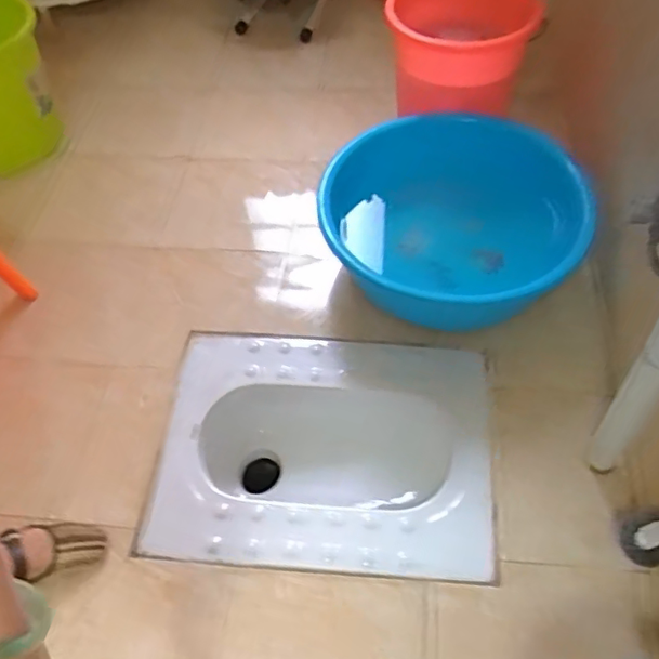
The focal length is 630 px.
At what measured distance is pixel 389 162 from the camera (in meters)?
1.364

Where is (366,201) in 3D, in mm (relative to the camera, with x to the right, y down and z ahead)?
(82, -284, 1402)

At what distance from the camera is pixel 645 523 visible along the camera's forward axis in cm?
84.9

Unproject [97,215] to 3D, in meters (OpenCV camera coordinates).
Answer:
(-0.523, -0.257, 1.430)

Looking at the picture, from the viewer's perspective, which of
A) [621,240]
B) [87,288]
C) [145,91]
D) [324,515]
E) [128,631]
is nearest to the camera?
[128,631]

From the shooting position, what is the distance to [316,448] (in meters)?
1.169

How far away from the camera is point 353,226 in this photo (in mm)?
1423

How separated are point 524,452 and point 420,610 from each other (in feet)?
1.017

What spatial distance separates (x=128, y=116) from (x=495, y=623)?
1456 millimetres

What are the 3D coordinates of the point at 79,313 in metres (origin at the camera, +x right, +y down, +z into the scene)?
(-0.495, -0.032, 1.253)

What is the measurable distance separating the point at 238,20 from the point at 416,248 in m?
0.936

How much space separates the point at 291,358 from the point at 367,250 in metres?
0.366

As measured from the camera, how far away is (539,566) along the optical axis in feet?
3.020

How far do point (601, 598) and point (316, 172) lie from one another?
1.002m

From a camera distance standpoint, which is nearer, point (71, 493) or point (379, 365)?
point (71, 493)

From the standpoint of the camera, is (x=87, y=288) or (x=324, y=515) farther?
(x=87, y=288)

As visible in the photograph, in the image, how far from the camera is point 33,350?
1190mm

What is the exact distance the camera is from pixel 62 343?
1.207m

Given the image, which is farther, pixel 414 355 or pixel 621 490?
pixel 414 355

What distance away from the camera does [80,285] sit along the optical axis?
1.298 metres

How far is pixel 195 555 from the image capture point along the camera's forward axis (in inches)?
37.73

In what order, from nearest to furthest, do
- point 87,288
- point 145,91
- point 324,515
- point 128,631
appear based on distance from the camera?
point 128,631
point 324,515
point 87,288
point 145,91

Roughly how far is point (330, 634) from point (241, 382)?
1.526 feet
